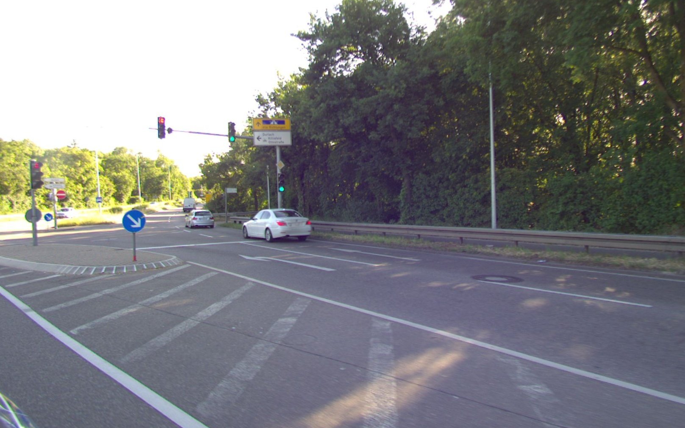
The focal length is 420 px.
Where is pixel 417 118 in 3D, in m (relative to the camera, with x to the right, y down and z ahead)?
(2.98, -3.68, 16.55)

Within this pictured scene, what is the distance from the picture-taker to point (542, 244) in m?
13.9

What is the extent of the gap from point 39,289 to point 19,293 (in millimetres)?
369

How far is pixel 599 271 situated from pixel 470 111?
9.19m

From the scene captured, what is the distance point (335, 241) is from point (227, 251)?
4963mm

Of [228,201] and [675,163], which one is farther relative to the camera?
[228,201]

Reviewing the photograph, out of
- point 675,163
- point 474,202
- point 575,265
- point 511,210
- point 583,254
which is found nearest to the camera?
point 575,265

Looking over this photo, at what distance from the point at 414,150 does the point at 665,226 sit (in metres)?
10.6

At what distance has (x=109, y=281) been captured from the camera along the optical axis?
940cm

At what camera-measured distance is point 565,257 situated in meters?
10.7

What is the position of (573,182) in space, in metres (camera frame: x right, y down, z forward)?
(7.65, -1.03, 13.90)

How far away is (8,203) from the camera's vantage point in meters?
63.5

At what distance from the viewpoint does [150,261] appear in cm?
1137

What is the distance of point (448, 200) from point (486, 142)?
9.30 feet

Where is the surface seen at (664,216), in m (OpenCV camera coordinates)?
(9.28, 0.05, 12.12)

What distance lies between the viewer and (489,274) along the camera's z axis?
9320mm

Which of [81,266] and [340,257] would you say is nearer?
[81,266]

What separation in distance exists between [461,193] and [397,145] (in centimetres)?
378

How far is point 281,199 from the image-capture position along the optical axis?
36.2 metres

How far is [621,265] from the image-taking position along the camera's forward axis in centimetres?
960

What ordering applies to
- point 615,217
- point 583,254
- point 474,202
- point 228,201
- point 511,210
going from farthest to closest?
point 228,201, point 474,202, point 511,210, point 615,217, point 583,254

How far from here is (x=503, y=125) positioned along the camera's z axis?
17.3 meters
